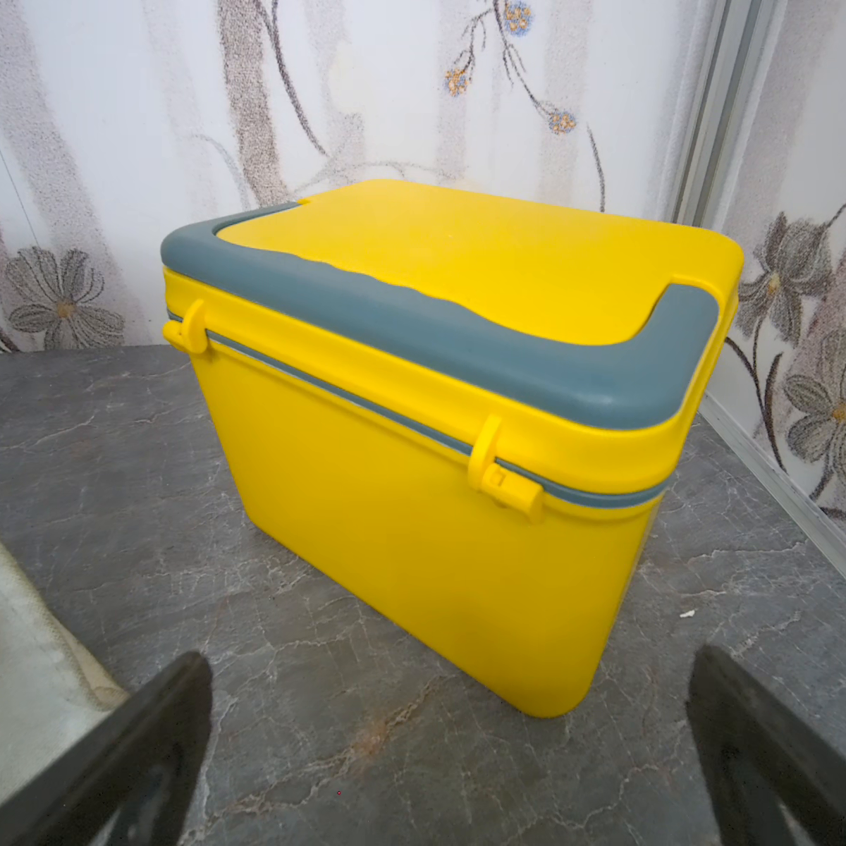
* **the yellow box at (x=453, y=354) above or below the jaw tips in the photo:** above
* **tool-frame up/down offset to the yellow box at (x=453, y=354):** up 4cm
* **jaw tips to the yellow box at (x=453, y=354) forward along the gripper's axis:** 7cm
